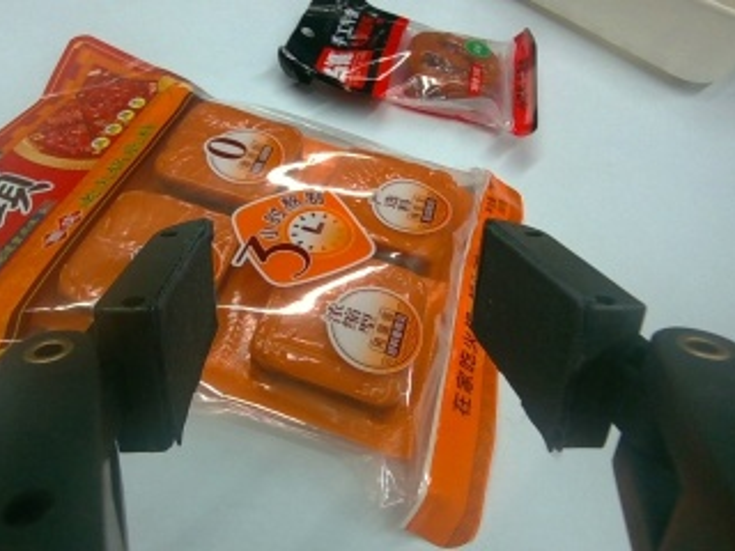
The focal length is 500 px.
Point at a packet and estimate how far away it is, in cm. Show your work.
Pixel: (451, 74)
Edges: (288, 40), (534, 84)
Size in the image = √((534 - 288)² + (84 - 40)²) = 250 px
Actual size ≈ 15.1 cm
Depth = focal length · actual size / size in the image = 500 · 15.1 / 250 = 30.2 cm
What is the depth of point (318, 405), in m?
0.178
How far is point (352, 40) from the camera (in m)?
0.322
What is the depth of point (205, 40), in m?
0.317
